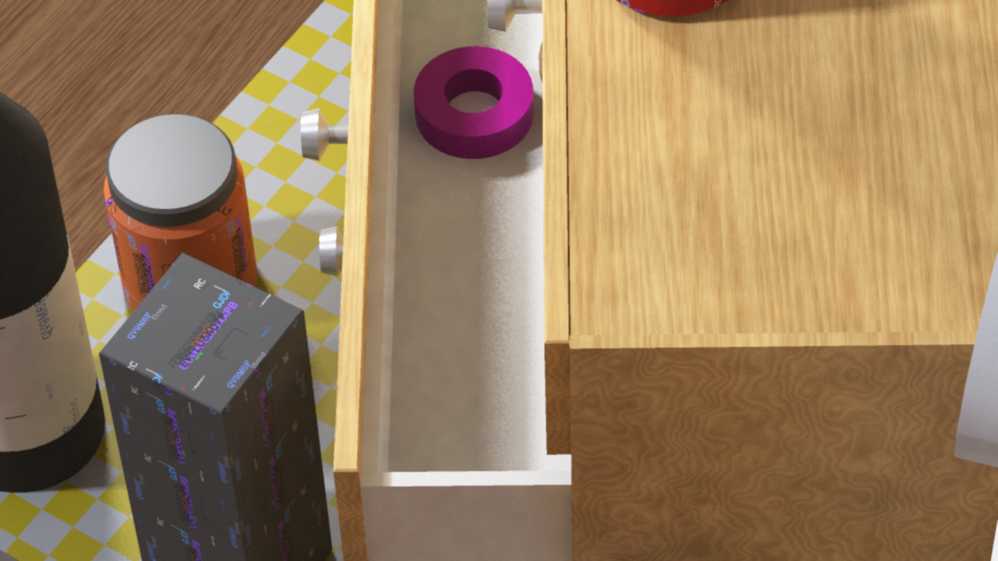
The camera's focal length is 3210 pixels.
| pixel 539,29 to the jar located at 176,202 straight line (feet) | 0.8 |
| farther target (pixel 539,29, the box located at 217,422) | pixel 539,29 |
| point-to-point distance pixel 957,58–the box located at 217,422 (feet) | 1.3 |
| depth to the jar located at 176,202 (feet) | 5.7 |
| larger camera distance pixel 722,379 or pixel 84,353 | pixel 84,353 |
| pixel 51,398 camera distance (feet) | 5.6 |
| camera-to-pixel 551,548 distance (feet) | 5.2 |
